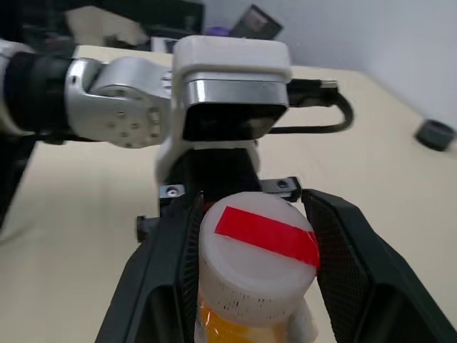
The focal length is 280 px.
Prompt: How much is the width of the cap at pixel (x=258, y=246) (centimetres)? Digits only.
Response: 3.5

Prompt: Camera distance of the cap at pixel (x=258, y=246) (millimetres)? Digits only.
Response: 82

